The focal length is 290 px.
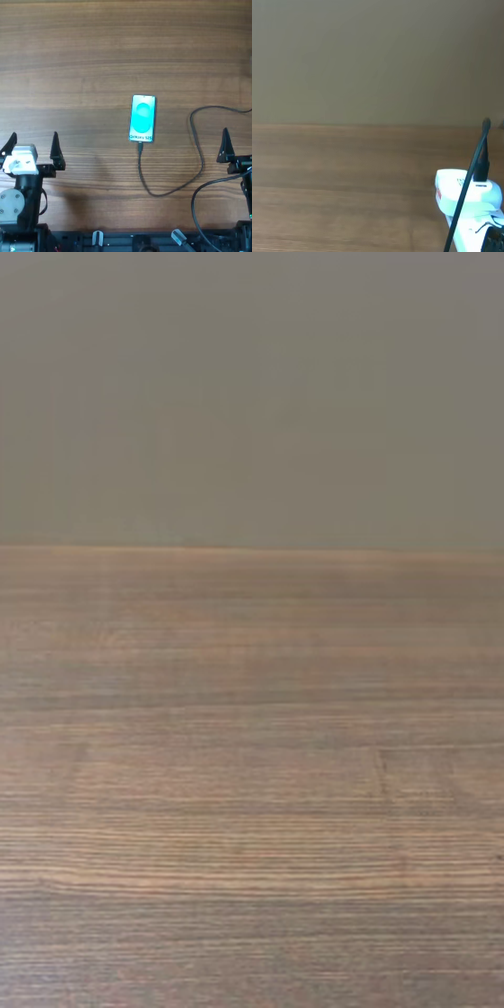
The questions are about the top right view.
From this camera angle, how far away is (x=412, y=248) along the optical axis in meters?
0.33

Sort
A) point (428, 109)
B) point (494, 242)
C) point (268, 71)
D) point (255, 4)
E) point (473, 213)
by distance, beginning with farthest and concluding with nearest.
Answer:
point (428, 109)
point (268, 71)
point (255, 4)
point (473, 213)
point (494, 242)

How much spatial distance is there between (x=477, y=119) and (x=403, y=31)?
0.25m

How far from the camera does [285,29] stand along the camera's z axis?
0.55 m

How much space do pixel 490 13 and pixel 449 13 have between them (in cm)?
7.4

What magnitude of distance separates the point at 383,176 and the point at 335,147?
0.13 meters

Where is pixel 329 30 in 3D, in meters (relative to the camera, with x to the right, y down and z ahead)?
(-0.094, -0.183, 0.559)

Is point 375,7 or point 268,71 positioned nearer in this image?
point 375,7

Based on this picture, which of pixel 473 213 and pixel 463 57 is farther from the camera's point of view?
pixel 463 57

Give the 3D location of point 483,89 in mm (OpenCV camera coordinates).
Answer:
(214, -74, 631)

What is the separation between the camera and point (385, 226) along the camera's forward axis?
362mm

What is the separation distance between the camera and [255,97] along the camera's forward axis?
0.60m

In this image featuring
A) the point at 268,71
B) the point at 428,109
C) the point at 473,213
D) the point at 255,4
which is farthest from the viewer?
the point at 428,109

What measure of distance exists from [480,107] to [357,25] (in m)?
0.31

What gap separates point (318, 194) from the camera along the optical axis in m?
0.41

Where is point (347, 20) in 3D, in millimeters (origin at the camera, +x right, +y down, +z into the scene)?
(-60, -200, 553)

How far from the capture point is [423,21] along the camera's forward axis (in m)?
0.56

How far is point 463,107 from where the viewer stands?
646 millimetres

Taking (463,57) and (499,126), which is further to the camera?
(499,126)

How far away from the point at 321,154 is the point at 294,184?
9.9cm

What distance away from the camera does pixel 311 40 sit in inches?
22.23

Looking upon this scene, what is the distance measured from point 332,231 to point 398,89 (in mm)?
352

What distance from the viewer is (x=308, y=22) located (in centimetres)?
54.9
